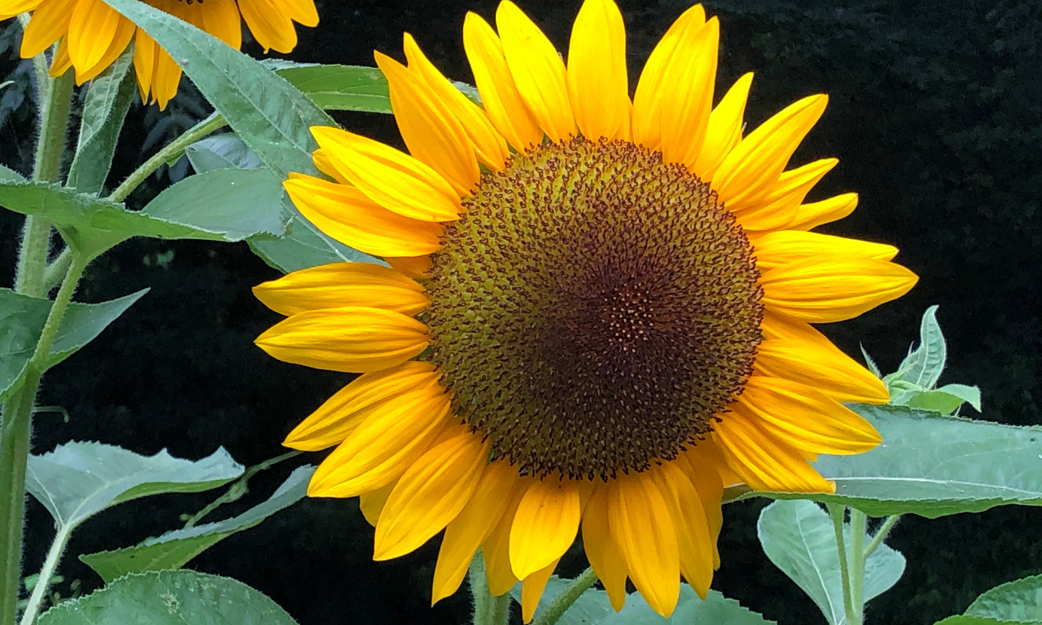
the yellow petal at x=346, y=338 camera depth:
16 in
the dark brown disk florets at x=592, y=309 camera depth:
17 in
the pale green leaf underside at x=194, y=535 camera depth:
21 in
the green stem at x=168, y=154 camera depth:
20 in
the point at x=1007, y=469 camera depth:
16 in
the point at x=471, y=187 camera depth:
17 in
